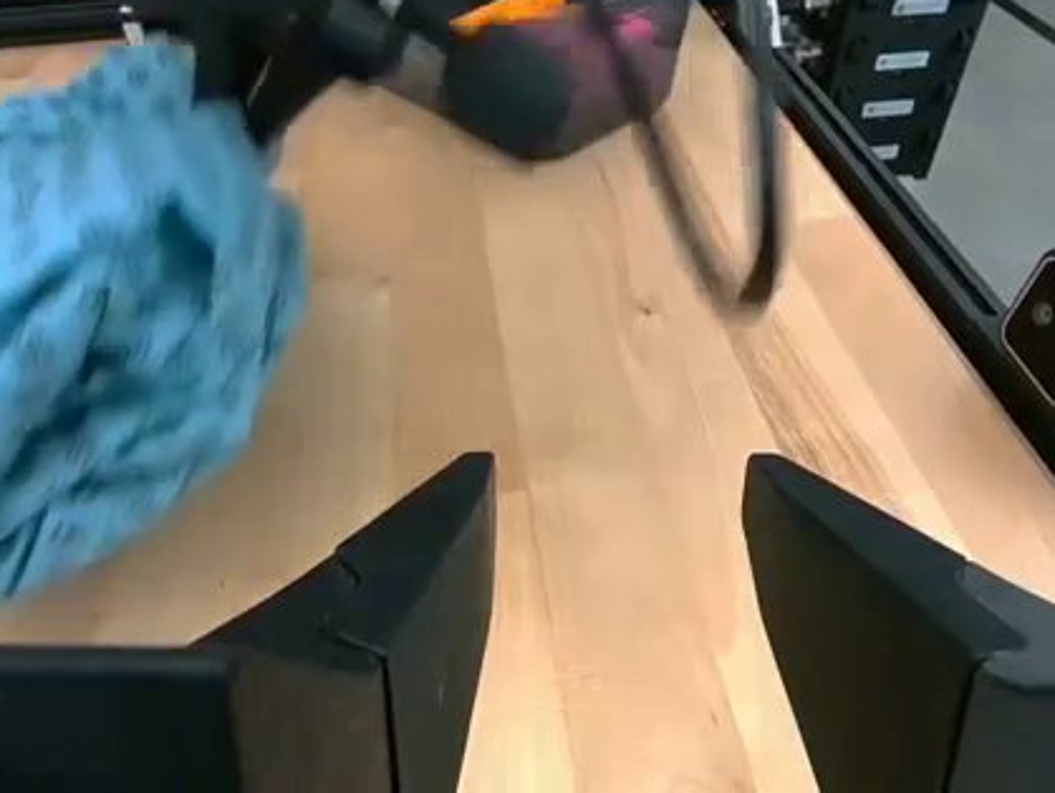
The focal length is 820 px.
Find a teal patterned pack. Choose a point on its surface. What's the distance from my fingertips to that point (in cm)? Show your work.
Where the fingertips would meet: pixel (613, 492), depth ≈ 11.0 cm
Teal patterned pack: pixel (102, 253), depth ≈ 21.2 cm
Forward = object depth − fingertip depth = 21.2 − 11.0 = 10.2 cm
Right of the fingertips ≈ -12.4 cm
Down from the fingertips ≈ -4.4 cm
Total distance = √(forward² + right² + down²) = √(10.2² + (-12.4)² + (-4.4)²) = 16.6 cm
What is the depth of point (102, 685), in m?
0.04
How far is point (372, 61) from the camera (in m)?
0.25
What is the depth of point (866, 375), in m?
0.41
